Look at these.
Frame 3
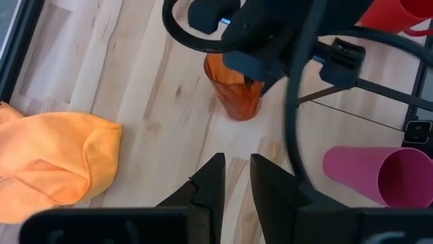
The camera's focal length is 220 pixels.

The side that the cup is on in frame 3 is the right.
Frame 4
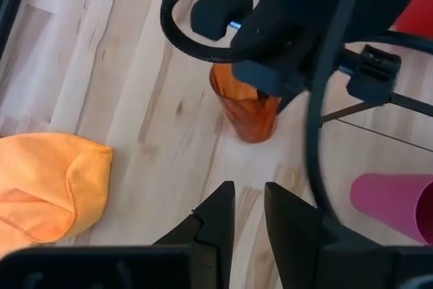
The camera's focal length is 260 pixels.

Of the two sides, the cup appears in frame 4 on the right.
